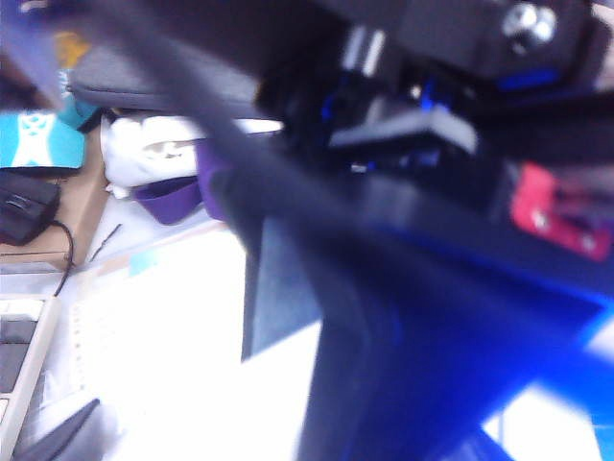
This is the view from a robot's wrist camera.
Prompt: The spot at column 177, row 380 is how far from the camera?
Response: 34 centimetres

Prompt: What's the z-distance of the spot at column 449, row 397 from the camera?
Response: 7 centimetres

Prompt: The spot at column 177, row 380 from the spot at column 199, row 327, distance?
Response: 4 centimetres

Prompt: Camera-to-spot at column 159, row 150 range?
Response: 41 centimetres

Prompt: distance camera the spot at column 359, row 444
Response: 8 centimetres

